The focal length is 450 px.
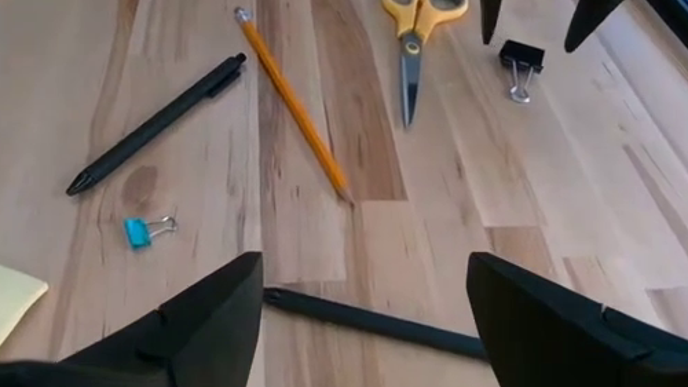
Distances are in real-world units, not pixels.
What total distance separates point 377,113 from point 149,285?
18.2 cm

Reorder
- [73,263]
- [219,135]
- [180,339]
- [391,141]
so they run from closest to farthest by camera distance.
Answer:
[180,339] < [73,263] < [219,135] < [391,141]

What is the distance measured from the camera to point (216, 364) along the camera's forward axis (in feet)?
0.237

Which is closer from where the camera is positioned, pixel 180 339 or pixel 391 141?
pixel 180 339

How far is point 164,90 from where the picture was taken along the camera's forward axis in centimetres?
28.6

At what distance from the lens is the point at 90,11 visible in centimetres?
31.4

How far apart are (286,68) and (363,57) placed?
0.062 m

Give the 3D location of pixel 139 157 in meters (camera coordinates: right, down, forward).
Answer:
(-0.117, -0.020, 0.253)

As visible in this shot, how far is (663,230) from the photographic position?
30.0cm

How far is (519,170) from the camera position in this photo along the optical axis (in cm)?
30.6

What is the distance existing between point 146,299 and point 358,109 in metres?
0.180

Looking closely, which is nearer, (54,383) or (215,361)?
(54,383)

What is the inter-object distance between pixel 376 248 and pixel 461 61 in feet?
0.632

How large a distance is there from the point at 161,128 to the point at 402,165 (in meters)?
0.149

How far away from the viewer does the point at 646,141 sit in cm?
34.9

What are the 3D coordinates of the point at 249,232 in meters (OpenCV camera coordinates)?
(-0.051, 0.021, 0.240)

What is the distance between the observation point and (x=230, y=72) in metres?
0.298

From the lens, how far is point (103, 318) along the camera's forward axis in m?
0.200

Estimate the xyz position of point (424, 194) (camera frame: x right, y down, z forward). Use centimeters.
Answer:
(4.9, 0.1, 27.8)

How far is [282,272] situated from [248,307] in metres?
0.144

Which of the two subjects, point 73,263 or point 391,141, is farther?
point 391,141

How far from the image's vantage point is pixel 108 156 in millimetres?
242

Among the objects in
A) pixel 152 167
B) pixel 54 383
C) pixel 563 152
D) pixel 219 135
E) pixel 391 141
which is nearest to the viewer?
pixel 54 383
